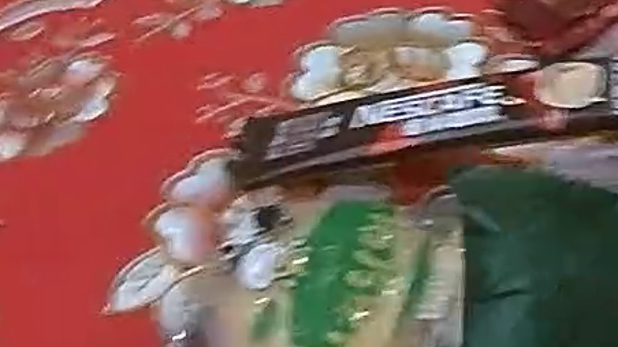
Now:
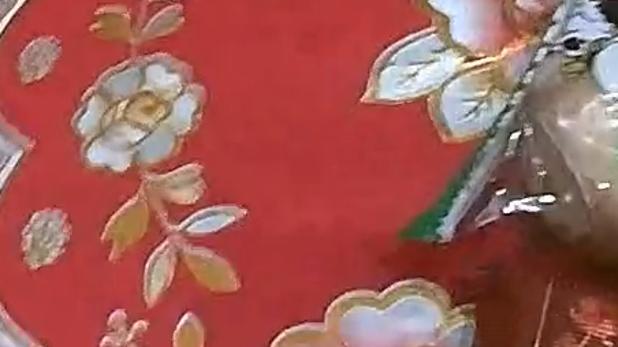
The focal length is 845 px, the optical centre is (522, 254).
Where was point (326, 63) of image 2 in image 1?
[80, 284]
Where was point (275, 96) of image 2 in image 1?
[43, 314]
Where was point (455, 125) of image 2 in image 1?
[171, 323]
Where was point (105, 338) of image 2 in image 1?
out of view
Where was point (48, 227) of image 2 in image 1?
out of view
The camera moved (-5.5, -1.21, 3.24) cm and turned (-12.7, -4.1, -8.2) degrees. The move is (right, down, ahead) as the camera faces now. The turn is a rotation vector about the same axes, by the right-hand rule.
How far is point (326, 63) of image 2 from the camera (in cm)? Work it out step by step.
Match in image 1: (80, 284)
Lens distortion: too large to triangulate
Depth: about 16.2 cm
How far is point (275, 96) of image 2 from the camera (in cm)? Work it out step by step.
Match in image 1: (43, 314)
Lens distortion: too large to triangulate
Depth: about 15.8 cm
